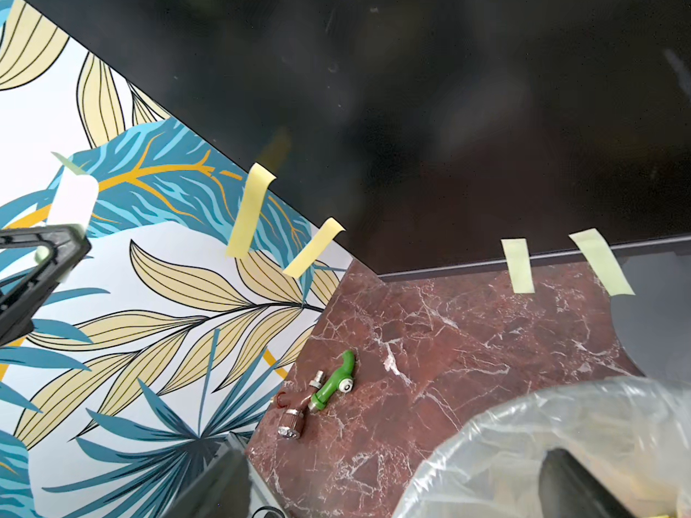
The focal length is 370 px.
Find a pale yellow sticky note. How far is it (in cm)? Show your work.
Location: (72, 201)
Edges: (56, 190), (97, 194)
Size in the image = sqrt((97 - 56)**2 + (194 - 190)**2) = 41 px
True size ~ 2.2 cm
Depth = focal length * true size / size in the image = 370 * 2.2 / 41 = 19.9 cm
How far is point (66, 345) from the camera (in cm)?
54.2
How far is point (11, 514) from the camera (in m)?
0.532
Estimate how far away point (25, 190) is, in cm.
48.8
